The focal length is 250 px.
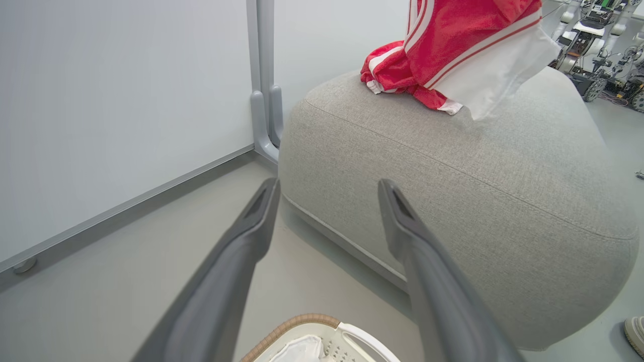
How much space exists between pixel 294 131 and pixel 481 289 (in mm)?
367

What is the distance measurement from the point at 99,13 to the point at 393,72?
0.452 m

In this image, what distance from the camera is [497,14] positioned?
10.92 inches

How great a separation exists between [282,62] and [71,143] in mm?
484

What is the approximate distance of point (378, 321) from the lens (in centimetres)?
44.1

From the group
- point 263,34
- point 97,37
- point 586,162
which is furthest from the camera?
point 263,34

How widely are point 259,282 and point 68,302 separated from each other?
325mm

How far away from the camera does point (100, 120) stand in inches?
15.94

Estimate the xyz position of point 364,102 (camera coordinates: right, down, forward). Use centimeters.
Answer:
(6.9, -11.5, 39.8)

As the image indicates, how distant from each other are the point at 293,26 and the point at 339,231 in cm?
53.7

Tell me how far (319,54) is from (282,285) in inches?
25.89

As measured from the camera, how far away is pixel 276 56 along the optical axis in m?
0.639

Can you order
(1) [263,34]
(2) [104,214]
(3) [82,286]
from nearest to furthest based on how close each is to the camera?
1. (3) [82,286]
2. (2) [104,214]
3. (1) [263,34]

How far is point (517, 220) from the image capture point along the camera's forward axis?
10.98 inches

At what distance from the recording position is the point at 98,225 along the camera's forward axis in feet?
1.698

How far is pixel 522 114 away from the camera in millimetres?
386

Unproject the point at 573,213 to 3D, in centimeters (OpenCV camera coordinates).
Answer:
(28.0, 4.6, 26.1)

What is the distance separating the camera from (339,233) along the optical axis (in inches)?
17.91

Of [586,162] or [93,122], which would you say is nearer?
[586,162]

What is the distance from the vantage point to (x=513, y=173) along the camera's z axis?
0.971ft

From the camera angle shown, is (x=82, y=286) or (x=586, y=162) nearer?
(x=586, y=162)

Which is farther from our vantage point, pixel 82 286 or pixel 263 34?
pixel 263 34

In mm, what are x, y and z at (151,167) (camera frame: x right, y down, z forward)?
(-359, -11, 511)
